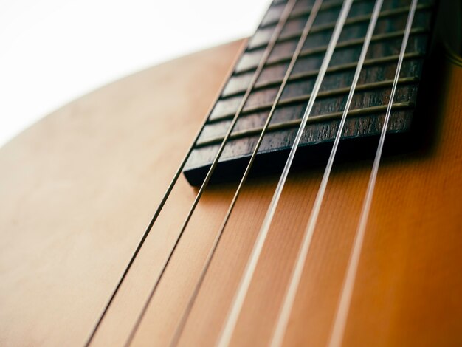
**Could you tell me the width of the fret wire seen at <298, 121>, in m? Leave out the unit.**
0.002

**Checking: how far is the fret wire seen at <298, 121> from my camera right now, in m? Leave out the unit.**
0.184

